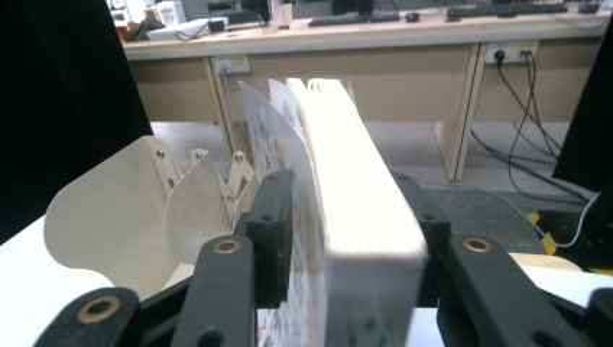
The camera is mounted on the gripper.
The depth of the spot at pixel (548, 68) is 124 cm.
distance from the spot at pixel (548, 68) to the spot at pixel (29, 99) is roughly 202 cm
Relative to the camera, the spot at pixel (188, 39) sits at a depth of 153 cm.
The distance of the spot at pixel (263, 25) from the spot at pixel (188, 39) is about 42 cm.
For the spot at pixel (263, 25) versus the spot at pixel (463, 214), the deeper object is the spot at pixel (263, 25).
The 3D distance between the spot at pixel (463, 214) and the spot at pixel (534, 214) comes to 29 cm.
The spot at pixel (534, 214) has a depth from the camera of 136 cm.
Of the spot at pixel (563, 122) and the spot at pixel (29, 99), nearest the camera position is the spot at pixel (29, 99).
